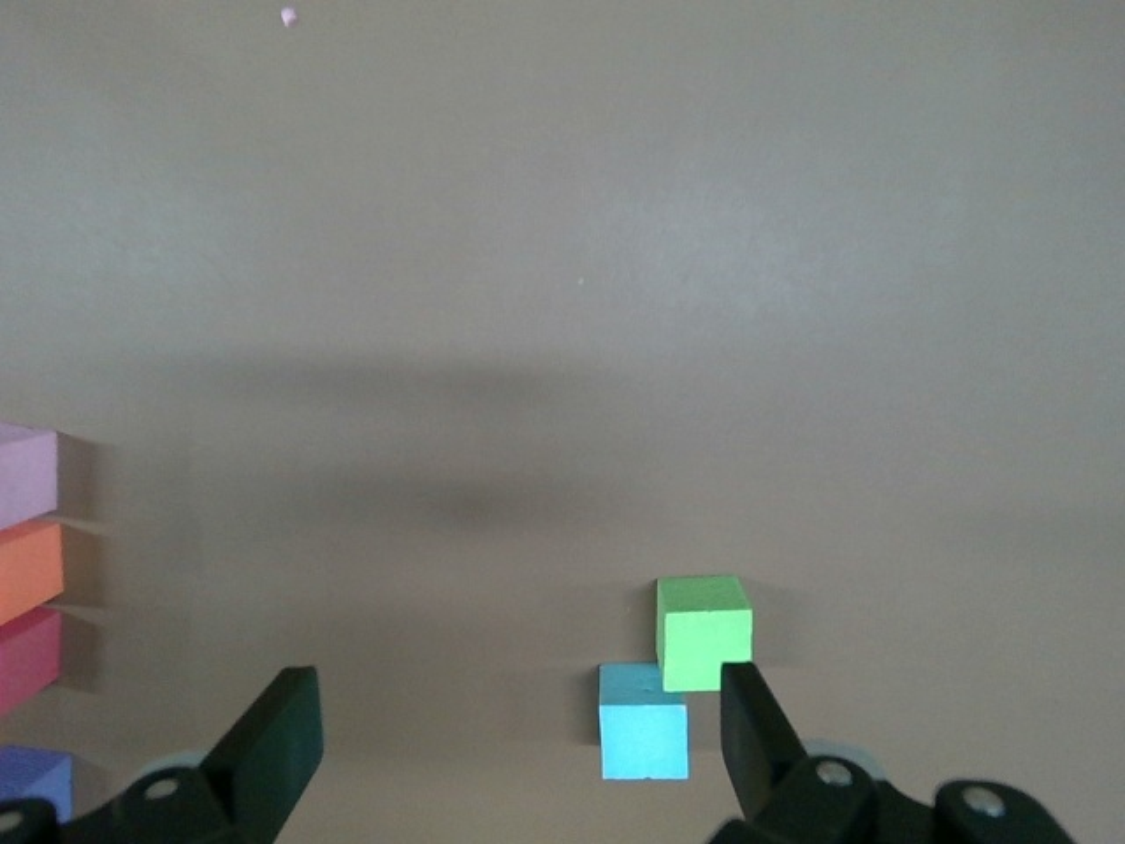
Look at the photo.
[request] Going to the pink block at (32,637) after the light blue cube at (642,720), would the gripper head left or right?
a) right b) left
[reply] b
[request] Which way does the pink block at (32,637) slide in the picture if it's pulled away from the green cube at (705,614), right or left?
a) right b) left
[reply] b
